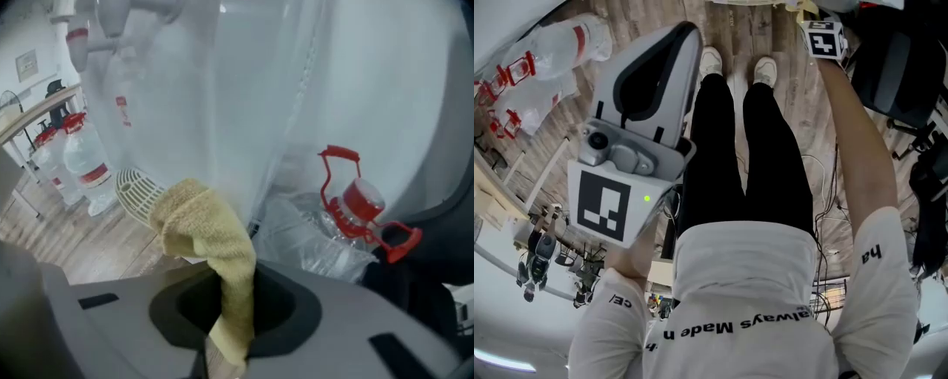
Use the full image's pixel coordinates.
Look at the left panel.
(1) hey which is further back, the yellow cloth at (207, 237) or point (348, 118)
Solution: Point (348, 118)
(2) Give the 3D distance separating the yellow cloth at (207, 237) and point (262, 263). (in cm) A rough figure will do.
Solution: About 5 centimetres
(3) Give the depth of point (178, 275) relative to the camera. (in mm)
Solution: About 67 millimetres
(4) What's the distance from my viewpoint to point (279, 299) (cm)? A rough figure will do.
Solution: About 6 centimetres
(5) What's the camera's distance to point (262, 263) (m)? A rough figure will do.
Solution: About 0.09 metres
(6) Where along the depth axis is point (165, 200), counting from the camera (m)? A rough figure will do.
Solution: About 0.08 metres
